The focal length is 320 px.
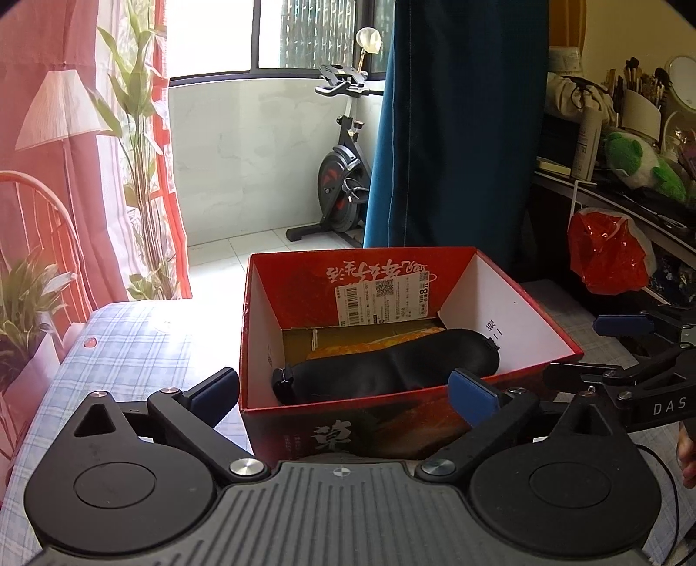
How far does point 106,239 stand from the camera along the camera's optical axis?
522 mm

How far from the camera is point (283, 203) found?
2.072 m

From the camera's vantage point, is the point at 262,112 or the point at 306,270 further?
the point at 262,112

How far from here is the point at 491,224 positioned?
546 mm

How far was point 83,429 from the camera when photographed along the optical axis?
6.3 cm

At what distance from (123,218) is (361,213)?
126.5 cm

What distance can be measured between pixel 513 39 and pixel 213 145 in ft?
5.741

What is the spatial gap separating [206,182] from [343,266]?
171.5cm

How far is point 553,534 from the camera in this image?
1.37 inches

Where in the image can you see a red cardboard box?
(260, 339)

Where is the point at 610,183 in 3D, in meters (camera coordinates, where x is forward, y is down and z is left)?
(0.465, -0.224, -0.545)

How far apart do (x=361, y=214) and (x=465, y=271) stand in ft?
4.297

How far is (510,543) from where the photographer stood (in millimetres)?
36

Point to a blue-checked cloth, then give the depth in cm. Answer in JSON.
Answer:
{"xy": [130, 344], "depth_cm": 41.0}

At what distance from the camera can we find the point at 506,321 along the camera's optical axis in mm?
354

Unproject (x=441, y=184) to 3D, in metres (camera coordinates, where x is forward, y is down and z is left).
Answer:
(0.512, -0.185, -0.166)

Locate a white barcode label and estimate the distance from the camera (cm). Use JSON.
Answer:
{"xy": [383, 300], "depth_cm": 44.1}

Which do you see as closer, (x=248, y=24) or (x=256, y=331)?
(x=256, y=331)

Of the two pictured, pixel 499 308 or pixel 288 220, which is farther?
pixel 288 220

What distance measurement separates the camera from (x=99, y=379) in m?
0.342

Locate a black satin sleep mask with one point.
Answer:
(387, 365)
